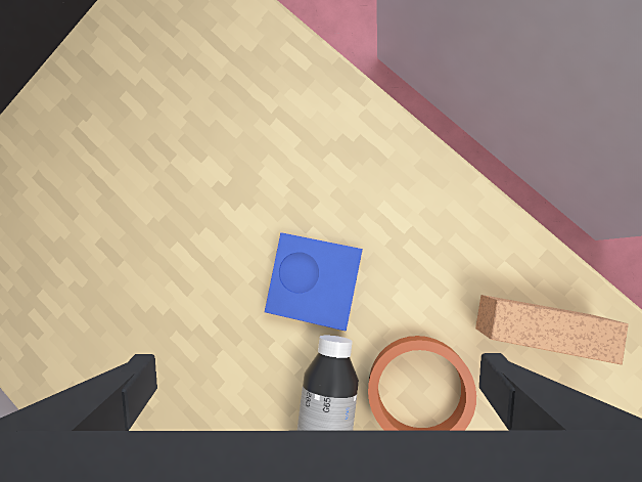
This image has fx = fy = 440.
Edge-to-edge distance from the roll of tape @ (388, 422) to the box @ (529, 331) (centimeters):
2.8 cm
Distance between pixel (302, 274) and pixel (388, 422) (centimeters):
15.4 cm
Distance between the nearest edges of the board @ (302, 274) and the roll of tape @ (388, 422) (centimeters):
3.8 cm
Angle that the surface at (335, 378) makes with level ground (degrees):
32°
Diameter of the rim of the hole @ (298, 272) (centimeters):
4.0 cm
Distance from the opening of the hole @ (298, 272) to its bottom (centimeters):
0.4 cm
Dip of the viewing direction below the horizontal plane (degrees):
82°
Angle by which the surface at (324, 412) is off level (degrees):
0°
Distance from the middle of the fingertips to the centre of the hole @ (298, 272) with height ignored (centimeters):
6.3 cm
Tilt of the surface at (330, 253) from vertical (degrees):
90°
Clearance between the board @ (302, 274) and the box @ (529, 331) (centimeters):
11.5 cm
